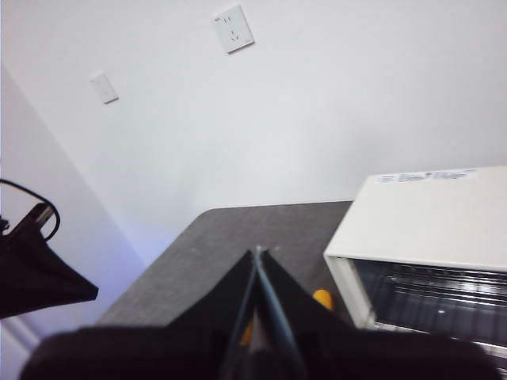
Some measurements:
How much approach distance remains between the fingertips and the oven at 428,229? Roughly is fine.
roughly 0.30 m

Gripper needs to go left or right to reach the oven at 428,229?
right

